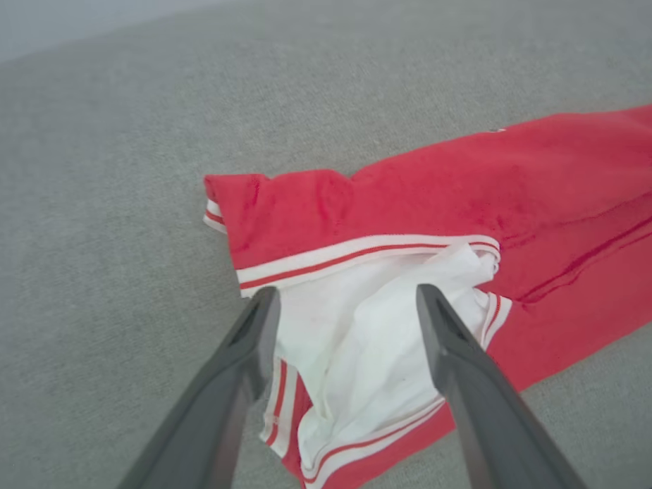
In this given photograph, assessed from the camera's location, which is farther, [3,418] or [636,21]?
[636,21]

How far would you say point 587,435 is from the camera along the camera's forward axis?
0.710ft

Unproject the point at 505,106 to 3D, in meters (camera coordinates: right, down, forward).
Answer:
(0.144, -0.112, 0.264)

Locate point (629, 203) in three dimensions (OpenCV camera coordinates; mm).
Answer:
(229, -31, 239)

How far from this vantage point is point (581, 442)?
0.707ft

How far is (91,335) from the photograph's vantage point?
0.220 m

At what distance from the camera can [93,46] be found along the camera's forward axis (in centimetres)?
29.6

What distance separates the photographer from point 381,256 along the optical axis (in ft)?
0.677

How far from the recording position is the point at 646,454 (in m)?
0.214

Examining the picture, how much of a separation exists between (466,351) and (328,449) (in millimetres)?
148

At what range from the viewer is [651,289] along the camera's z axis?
0.743 ft

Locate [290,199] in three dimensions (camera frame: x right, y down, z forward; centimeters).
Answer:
(-2.1, -2.8, 21.5)

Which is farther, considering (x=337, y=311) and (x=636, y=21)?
(x=636, y=21)

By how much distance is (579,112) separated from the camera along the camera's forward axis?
0.265m

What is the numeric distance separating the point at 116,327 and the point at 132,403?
46mm

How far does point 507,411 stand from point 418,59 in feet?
0.949

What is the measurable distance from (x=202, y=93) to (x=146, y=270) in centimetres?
14.2

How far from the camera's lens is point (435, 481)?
207mm

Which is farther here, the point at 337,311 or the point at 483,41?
the point at 483,41

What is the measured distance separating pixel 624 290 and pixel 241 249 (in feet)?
0.855

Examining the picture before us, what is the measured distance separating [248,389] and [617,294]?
0.866 feet
